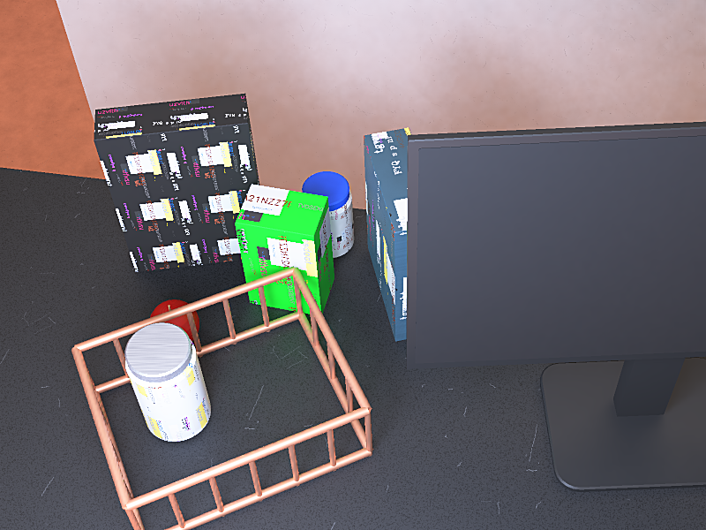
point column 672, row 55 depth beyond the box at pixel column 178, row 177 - 0.31 metres.
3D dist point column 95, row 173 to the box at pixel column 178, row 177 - 1.20 metres.
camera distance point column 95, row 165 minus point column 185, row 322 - 1.13 metres.
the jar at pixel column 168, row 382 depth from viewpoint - 1.15 metres.
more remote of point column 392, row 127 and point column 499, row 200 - Point column 392, row 127.
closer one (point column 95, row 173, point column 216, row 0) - Point column 216, row 0.
